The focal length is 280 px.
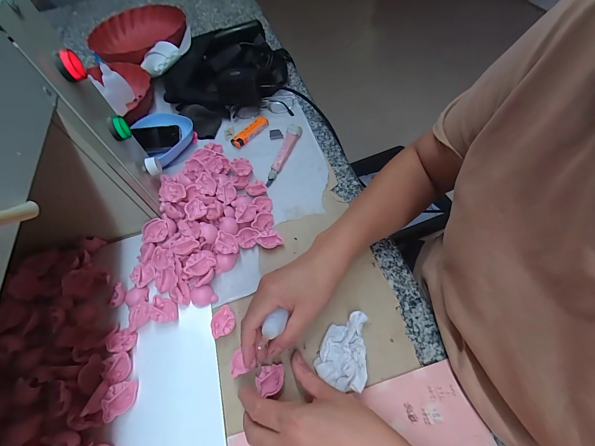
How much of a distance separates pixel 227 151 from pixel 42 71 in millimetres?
283

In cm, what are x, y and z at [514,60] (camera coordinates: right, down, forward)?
(18.3, -13.6, 23.7)

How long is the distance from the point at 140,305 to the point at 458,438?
0.372 m

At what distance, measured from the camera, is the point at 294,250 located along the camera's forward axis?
397mm

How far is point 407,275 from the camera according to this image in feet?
1.187

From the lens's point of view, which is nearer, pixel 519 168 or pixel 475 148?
pixel 519 168

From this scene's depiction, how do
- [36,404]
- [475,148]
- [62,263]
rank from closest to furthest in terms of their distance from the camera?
[475,148] < [36,404] < [62,263]

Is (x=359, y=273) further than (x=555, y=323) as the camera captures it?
Yes

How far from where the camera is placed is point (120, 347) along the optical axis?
0.314 metres

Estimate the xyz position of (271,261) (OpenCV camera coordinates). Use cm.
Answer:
(-3.7, 5.4, 39.4)

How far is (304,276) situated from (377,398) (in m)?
0.147

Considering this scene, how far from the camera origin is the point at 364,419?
235 mm

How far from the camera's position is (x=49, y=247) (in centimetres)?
37.8

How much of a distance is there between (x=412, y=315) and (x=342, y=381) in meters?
0.112

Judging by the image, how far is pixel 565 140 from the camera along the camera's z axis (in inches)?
7.51

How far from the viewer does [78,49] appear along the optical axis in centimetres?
85.8

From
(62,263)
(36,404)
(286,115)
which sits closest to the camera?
(36,404)

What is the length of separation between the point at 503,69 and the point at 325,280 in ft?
0.837

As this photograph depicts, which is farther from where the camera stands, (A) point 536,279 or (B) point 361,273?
(B) point 361,273

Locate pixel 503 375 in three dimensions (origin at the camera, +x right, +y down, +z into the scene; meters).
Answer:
(0.172, 0.127, 0.235)

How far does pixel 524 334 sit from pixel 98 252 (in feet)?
1.647

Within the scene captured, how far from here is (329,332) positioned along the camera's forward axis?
328mm

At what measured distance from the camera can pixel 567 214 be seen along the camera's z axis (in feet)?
0.621
